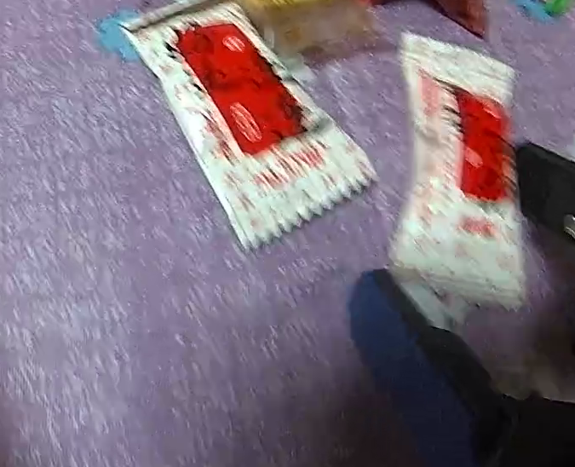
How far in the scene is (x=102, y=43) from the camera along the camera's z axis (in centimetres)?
14.0

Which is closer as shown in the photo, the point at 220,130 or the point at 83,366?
the point at 83,366

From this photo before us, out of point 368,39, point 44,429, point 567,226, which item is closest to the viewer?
point 44,429

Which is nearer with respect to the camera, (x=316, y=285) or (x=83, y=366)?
(x=83, y=366)

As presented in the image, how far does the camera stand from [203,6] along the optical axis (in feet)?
0.47

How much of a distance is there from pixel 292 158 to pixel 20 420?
8.9cm

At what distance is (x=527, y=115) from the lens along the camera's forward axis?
0.549 feet

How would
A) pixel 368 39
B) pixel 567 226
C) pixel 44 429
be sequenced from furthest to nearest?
pixel 368 39 → pixel 567 226 → pixel 44 429

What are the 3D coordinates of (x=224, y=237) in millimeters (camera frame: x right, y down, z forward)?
(-15, 1, 127)

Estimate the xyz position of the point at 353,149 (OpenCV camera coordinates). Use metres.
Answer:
(0.018, -0.021, 0.136)

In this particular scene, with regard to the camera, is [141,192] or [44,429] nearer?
[44,429]

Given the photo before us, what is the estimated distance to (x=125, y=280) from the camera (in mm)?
117

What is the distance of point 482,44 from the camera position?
17.6 cm

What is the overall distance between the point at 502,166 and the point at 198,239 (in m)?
0.08

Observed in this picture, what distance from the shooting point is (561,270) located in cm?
14.7

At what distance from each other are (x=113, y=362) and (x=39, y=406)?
0.02 meters

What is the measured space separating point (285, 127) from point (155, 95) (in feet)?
0.12

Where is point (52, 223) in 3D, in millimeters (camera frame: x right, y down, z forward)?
(-56, -1, 118)

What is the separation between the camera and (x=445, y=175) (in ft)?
0.43

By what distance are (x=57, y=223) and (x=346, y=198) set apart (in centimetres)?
7.4

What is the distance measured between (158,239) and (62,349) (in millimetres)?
35

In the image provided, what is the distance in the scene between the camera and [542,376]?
0.434 ft

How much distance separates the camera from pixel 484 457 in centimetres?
7.4
